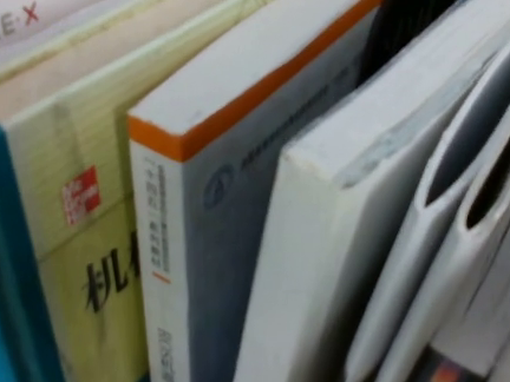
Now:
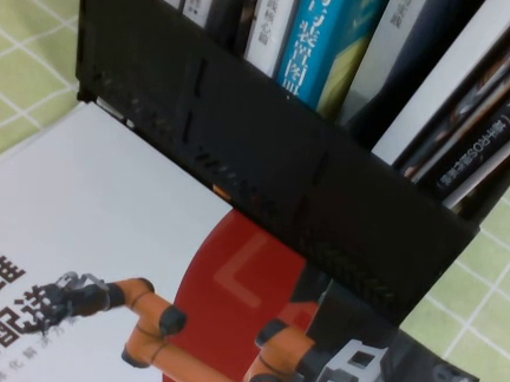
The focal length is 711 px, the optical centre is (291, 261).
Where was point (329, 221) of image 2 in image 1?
out of view
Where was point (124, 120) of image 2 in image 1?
out of view
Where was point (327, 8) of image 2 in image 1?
out of view
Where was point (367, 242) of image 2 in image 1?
out of view
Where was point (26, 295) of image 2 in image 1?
out of view
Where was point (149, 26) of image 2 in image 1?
out of view
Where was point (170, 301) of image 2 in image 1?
out of view
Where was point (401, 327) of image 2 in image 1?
out of view
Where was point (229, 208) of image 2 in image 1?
out of view
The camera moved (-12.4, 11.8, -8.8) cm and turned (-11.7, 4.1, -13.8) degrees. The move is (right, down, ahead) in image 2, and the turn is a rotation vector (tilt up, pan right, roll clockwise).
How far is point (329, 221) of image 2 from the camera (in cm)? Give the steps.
Match in image 1: out of view, so can't triangulate
Depth by eye ≈ 38.2 cm
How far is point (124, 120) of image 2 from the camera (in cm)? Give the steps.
Match in image 1: out of view, so can't triangulate
Depth by eye ≈ 44.7 cm
